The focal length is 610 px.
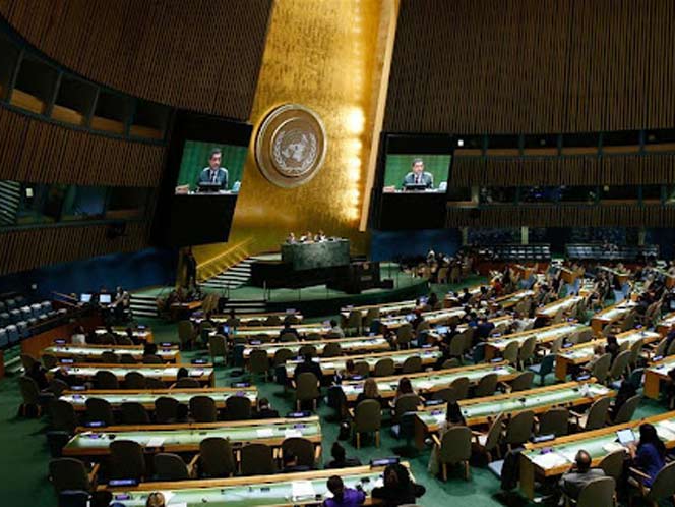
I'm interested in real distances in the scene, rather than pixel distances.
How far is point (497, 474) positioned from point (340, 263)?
15.1 meters

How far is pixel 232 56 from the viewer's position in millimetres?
19643

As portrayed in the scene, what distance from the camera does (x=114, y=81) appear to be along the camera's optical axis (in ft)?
51.6

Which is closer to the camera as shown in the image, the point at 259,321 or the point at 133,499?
the point at 133,499

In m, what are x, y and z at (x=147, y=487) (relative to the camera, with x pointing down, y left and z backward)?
(2.37, 1.92, -6.12)

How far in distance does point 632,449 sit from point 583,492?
165 centimetres

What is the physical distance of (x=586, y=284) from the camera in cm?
2167

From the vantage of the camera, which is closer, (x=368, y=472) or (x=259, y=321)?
(x=368, y=472)

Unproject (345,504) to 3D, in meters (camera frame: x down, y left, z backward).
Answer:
(2.33, -0.07, -5.66)

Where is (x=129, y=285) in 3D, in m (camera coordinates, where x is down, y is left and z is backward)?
(1.13, 7.37, -21.36)

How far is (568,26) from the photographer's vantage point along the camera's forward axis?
2518 centimetres

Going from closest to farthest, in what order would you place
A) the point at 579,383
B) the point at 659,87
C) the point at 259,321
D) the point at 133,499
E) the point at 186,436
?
1. the point at 133,499
2. the point at 186,436
3. the point at 579,383
4. the point at 259,321
5. the point at 659,87

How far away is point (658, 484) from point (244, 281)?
57.0 feet

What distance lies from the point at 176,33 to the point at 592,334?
13.5 metres

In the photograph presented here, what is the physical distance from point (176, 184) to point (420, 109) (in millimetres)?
11783

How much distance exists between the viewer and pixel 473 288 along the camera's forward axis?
75.9 ft

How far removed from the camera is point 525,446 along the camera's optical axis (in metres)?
7.40

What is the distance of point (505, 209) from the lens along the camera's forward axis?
28.5 metres

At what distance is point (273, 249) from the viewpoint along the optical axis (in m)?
24.6

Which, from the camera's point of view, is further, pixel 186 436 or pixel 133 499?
pixel 186 436

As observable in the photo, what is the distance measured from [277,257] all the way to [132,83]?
9253mm

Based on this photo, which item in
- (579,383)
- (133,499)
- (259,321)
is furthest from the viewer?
(259,321)

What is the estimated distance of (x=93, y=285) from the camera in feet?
66.1
